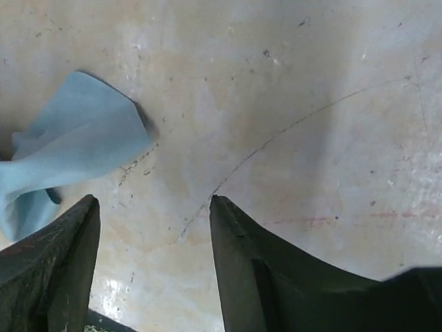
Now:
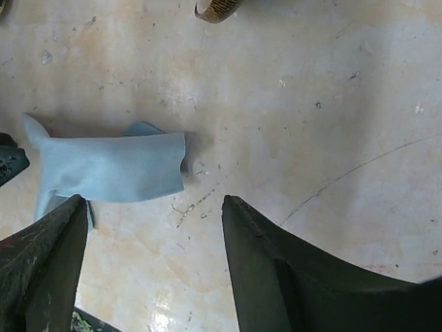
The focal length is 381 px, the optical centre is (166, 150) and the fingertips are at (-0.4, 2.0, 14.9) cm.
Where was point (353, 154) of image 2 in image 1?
[299, 105]
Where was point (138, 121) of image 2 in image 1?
[78, 72]
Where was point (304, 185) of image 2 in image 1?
[250, 138]
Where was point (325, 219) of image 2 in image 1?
[269, 174]
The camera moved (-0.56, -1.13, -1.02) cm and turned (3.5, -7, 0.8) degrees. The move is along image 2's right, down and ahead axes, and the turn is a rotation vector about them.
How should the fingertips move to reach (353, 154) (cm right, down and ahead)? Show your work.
In image 1: (299, 105)
Lens distortion: small
With the camera's turn undone = (299, 105) rotated by (-3.5, 7, -0.8) degrees = (352, 124)
Disparity in y = 124 - 154 = -30 px
Pixels from centre = 124 - 150 = -26 px
Depth = (focal length × move down - pixels from centre × move ahead) / disparity = (381 × (-1.13) - (-26) × (-1.02)) / (-30) = (-430.53 - 26.52) / (-30) = -457.05 / (-30) = 15.2 cm
Right of the camera = (x - centre x) × depth / focal length = (353 - 166) × 15.2 / 381 = 7.5 cm
Down from the camera = (y - centre y) × depth / focal length = (154 - 150) × 15.2 / 381 = 0.2 cm
From the fingertips = (right, down, depth) - fingertips = (7.5, 0.2, 15.2) - (-0.4, 2.0, 14.9) = (7.9, -1.8, 0.3) cm
Between the fingers? no
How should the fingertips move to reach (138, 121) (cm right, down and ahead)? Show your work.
In image 1: (78, 72)
Lens distortion: small
With the camera's turn undone = (78, 72) rotated by (-3.5, 7, -0.8) degrees = (126, 98)
Disparity in y = 98 - 121 = -23 px
Pixels from centre = 98 - 150 = -52 px
Depth = (focal length × move down - pixels from centre × move ahead) / disparity = (381 × (-1.13) - (-52) × (-1.02)) / (-23) = (-430.53 - 53.04) / (-23) = -483.57 / (-23) = 21.0 cm
Right of the camera = (x - centre x) × depth / focal length = (138 - 166) × 21.0 / 381 = -1.5 cm
Down from the camera = (y - centre y) × depth / focal length = (121 - 150) × 21.0 / 381 = -1.6 cm
From the fingertips = (right, down, depth) - fingertips = (-1.5, -1.6, 21.0) - (-0.4, 2.0, 14.9) = (-1.1, -3.6, 6.1) cm
Between the fingers? no
